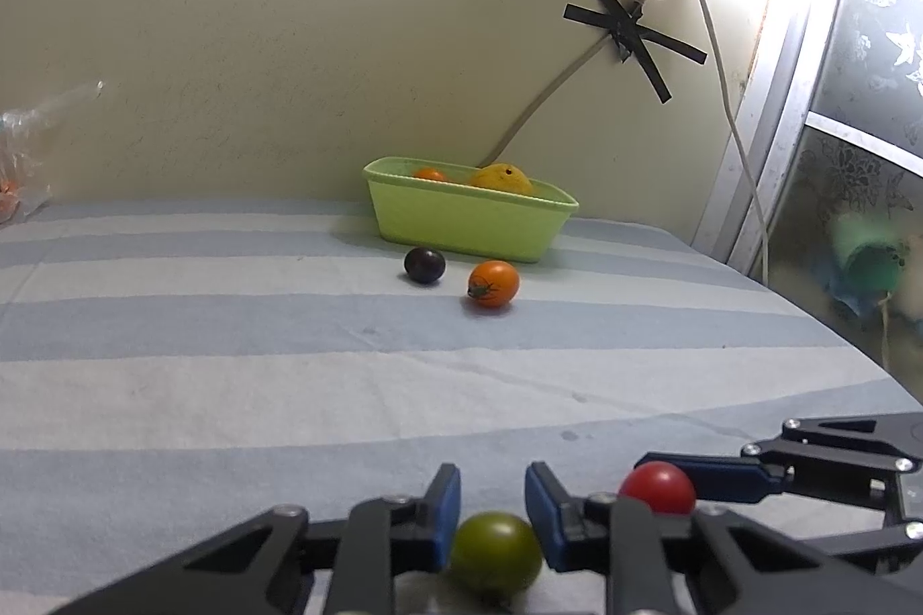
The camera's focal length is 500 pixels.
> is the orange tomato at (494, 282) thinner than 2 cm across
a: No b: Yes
a
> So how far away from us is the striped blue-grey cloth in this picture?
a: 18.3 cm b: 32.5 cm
a
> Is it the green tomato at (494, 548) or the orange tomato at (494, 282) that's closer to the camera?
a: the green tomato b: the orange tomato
a
